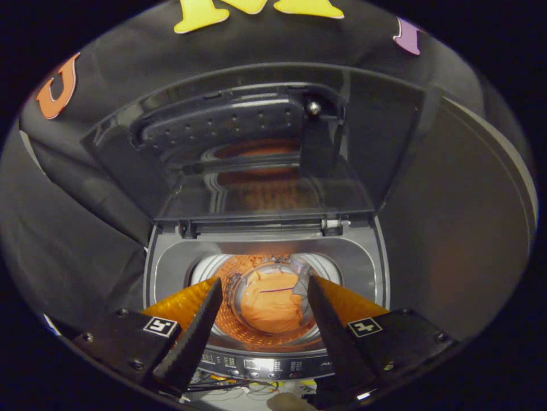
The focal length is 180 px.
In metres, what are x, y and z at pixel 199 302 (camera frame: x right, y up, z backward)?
(-0.051, -0.077, -0.103)

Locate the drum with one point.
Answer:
(241,331)

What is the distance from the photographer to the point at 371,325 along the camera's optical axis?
62mm

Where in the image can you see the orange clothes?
[270, 302]

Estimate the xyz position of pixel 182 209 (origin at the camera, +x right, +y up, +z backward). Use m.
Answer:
(-0.116, -0.006, -0.214)

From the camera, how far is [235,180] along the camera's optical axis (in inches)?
6.86

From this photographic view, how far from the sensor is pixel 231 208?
0.212m

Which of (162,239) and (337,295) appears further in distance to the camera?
(162,239)

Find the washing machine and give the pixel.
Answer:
(266,251)

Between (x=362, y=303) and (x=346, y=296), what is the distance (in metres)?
0.015

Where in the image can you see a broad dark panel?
(457,229)

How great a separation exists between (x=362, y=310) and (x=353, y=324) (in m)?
0.025

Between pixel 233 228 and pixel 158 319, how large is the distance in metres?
0.178

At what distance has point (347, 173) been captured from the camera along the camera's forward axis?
0.168 metres

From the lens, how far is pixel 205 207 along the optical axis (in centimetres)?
21.1

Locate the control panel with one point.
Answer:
(264,366)

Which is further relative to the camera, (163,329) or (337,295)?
(337,295)

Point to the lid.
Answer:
(264,148)

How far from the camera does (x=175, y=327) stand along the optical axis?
0.061 meters

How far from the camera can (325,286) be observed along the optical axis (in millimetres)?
129

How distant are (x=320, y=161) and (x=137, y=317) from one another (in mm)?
190

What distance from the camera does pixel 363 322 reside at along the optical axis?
67 millimetres
